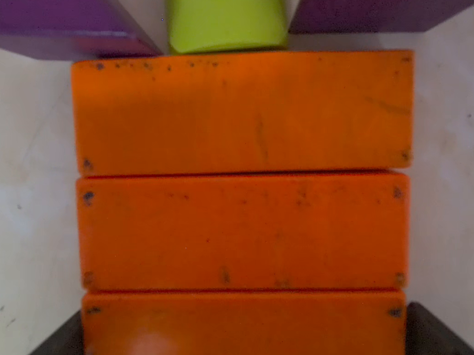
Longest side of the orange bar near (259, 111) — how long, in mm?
It measures roughly 89 mm.
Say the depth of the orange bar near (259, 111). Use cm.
The depth is 8.2 cm.
